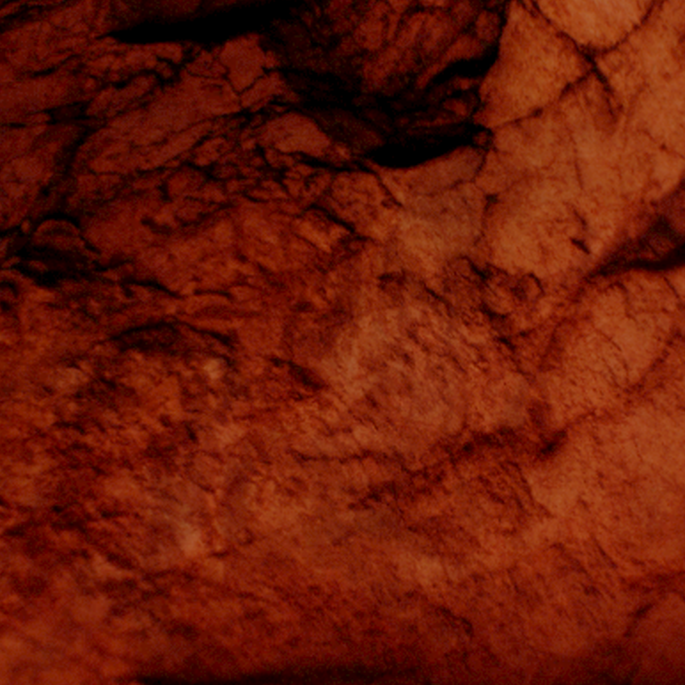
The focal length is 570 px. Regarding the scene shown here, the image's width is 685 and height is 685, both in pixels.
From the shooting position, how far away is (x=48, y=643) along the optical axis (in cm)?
460

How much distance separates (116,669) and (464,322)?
4496mm

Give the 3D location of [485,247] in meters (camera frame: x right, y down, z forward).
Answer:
(1.59, -1.00, 6.27)

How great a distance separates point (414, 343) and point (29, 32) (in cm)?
664

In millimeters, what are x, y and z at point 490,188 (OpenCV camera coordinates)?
(1733, -1712, 6657)

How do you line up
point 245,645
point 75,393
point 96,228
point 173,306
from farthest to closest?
point 96,228 > point 173,306 > point 75,393 > point 245,645

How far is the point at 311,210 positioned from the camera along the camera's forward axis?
6365 millimetres

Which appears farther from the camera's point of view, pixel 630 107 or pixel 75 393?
pixel 630 107

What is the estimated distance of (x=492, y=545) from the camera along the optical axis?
226 inches

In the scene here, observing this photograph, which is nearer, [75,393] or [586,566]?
[75,393]

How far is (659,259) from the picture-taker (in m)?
6.61

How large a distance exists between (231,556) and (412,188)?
4299mm

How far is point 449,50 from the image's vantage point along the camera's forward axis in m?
7.36

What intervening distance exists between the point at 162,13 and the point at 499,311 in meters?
5.80

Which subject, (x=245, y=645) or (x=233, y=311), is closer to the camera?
(x=245, y=645)

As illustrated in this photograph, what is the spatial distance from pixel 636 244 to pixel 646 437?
232 centimetres

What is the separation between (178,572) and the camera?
5056mm

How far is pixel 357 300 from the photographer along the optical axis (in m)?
5.95

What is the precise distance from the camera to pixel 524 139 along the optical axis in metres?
7.04

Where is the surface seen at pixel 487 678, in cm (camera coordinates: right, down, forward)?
(164, 384, 582)

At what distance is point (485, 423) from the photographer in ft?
19.1

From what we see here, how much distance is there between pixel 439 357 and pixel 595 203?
2.86 meters

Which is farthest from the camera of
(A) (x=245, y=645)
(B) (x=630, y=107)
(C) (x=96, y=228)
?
(B) (x=630, y=107)
